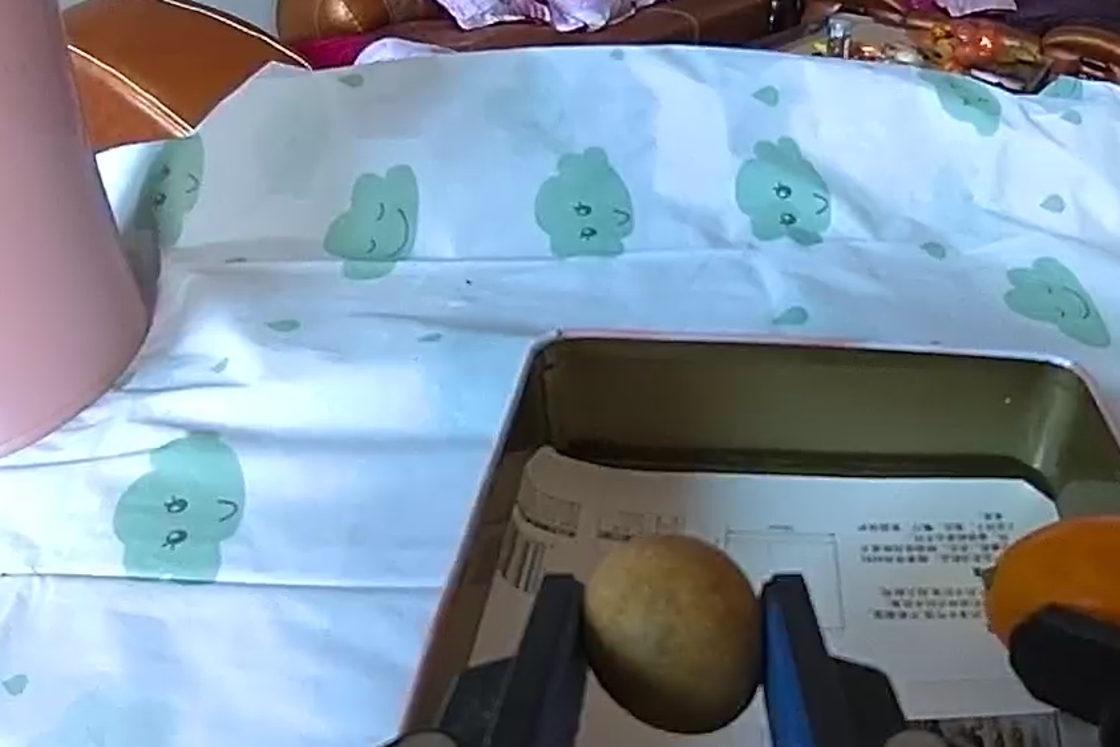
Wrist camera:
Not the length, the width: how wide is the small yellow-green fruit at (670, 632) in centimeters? 2.4 centimetres.
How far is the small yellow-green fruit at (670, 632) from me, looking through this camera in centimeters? 10.4 centimetres.
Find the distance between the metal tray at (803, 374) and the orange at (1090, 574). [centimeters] 10.6 centimetres.
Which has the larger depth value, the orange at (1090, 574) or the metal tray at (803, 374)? The metal tray.
